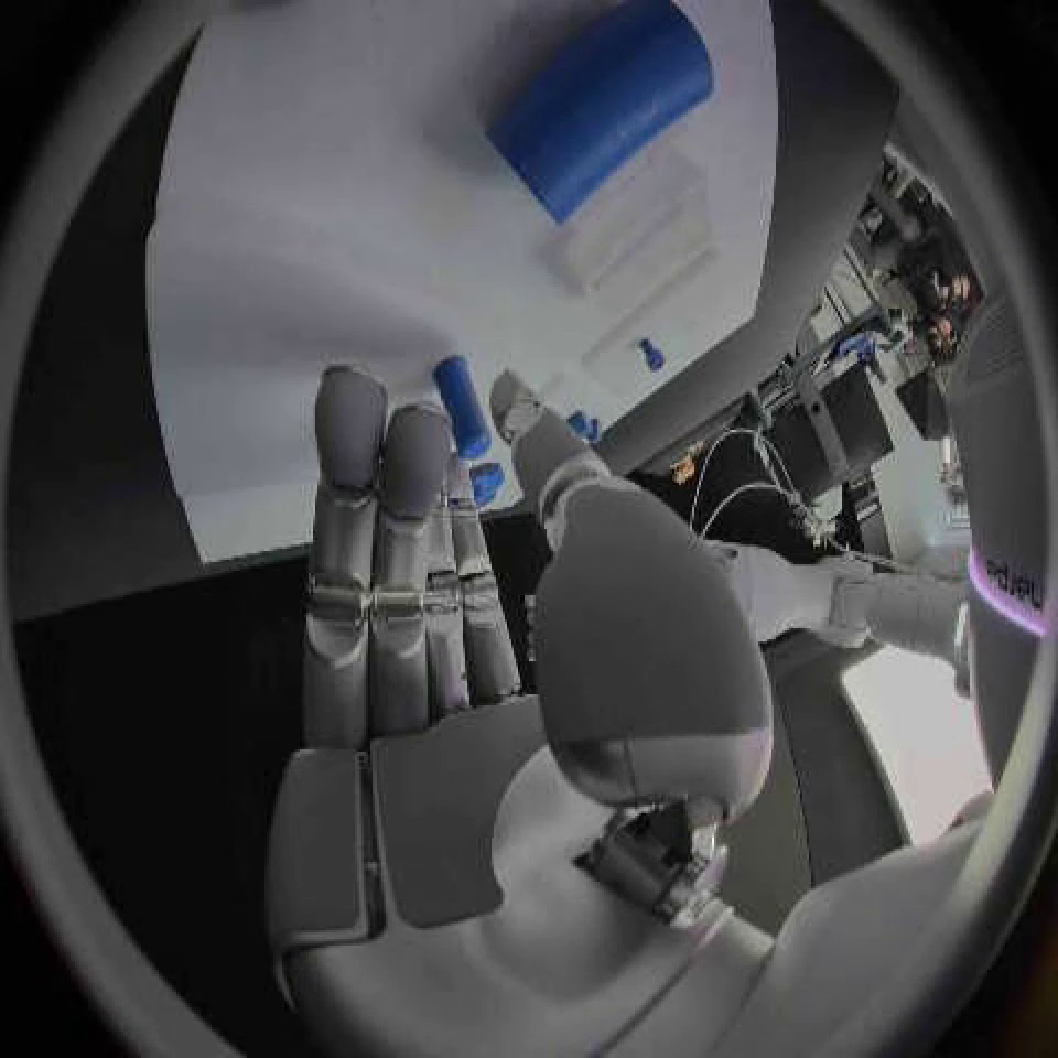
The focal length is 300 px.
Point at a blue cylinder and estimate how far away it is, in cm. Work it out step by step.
Pixel: (452, 380)
Endpoints: (447, 358), (477, 455)
Size in the image = sqrt((477 - 447)^2 + (455 - 358)^2) = 102 px
Real size ≈ 4.1 cm
Distance from the camera = focal length * real size / size in the image = 300 * 4.1 / 102 = 12.1 cm
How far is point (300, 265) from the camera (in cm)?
6.5
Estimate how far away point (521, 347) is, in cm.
15.7
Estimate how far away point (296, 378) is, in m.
0.098
